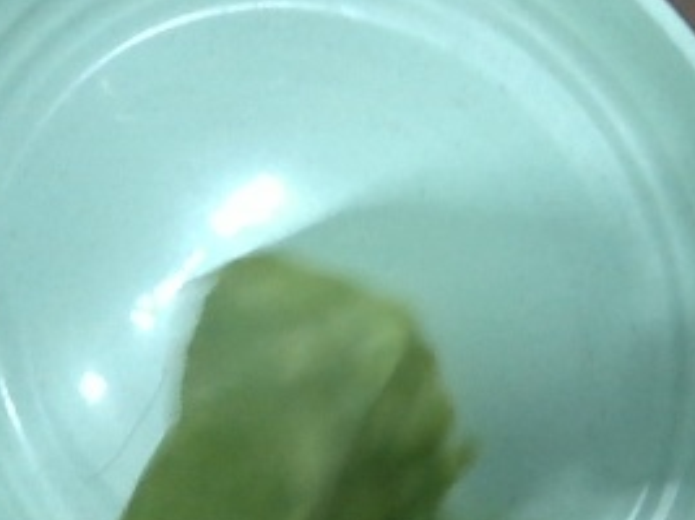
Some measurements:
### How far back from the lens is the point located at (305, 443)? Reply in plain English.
The image puts the point located at (305, 443) at a depth of 17.8 centimetres.

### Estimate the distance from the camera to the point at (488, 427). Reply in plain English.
The estimated depth of the point at (488, 427) from the camera is 18.6 centimetres.

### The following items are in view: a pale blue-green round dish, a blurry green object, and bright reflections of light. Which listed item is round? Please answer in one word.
Dish

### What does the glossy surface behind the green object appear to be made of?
It appears to be made of plastic or a similarly smooth, glossy material.

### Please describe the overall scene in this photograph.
The photograph shows a close view of a smooth, rounded surface in a pale blue-green colour, with curved ridges near its edge. A blurry green object with an uneven outline extends into view from the bottom. Bright spots of light are reflected on the left side, and a soft shadow falls on the right.

